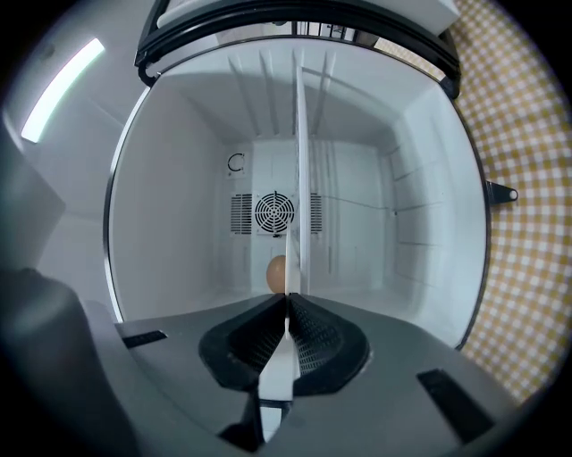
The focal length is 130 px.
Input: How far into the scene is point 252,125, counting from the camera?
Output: 9 inches
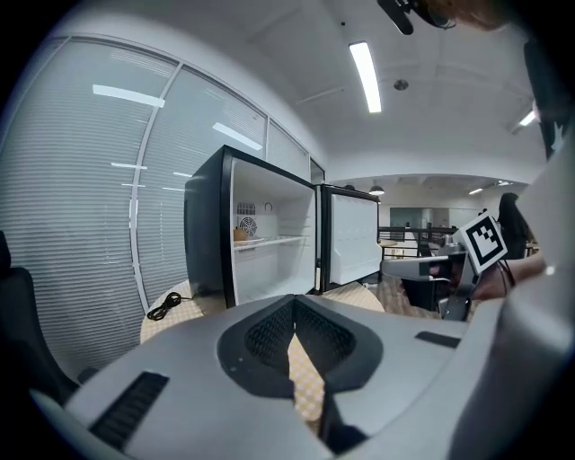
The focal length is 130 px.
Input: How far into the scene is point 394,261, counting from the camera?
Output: 7 inches
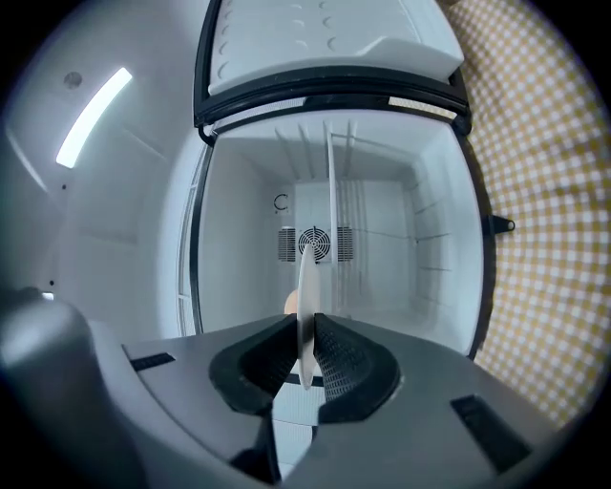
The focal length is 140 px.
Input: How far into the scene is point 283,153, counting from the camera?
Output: 10 inches
